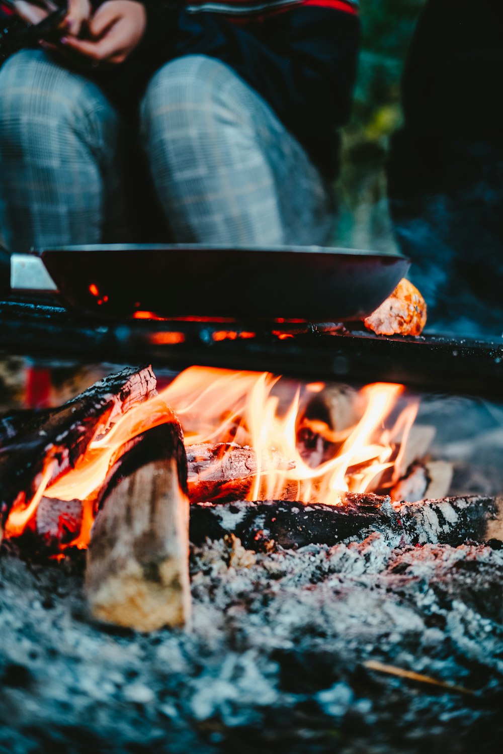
### What would a ruler say the frying pan rim at (x=222, y=247) is, lengthwise?
29.3 centimeters or so.

### Guess how far the frying pan rim at (x=222, y=247) is from the lens.
The camera is 42.9 centimeters from the frying pan rim at (x=222, y=247).

### Now find how far the split firewood piece at (x=143, y=536) is from the frying pan rim at (x=222, y=247).
roughly 21.9 centimeters

